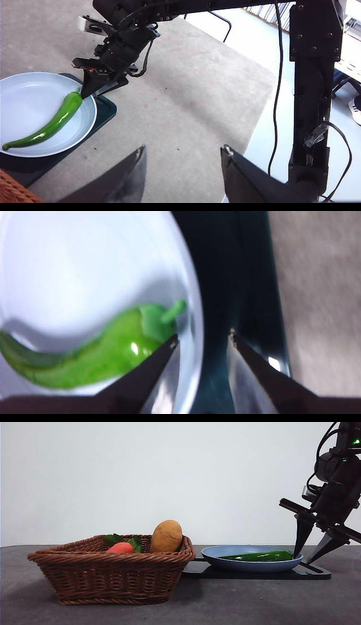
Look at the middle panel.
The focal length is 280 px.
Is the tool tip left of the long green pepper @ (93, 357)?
No.

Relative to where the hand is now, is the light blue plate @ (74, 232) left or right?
Hmm, left.

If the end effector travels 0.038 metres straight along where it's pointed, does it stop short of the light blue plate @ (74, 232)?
Yes.

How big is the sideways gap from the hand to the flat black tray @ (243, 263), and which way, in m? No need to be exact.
I'd say 0.02 metres right.

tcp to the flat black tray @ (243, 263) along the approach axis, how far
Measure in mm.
About 14 millimetres, forward only.

